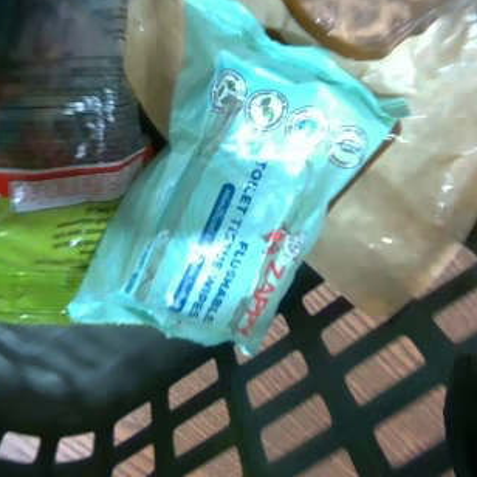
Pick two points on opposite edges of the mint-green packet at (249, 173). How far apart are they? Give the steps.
Real size ≈ 10.9 cm
Endpoints: (189, 338), (297, 47)
Apparent size = sqrt((297 - 189)^2 + (338 - 47)^2) = 310 px
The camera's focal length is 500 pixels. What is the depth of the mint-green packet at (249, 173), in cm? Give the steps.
Depth = focal length * real size / apparent size = 500 * 10.9 / 310 = 17.6 cm
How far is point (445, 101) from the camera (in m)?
0.17
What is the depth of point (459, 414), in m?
0.09
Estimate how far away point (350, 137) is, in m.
0.17
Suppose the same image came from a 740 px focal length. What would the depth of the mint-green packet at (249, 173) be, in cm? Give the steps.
Depth = focal length * real size / apparent size = 740 * 10.9 / 310 = 26.0 cm
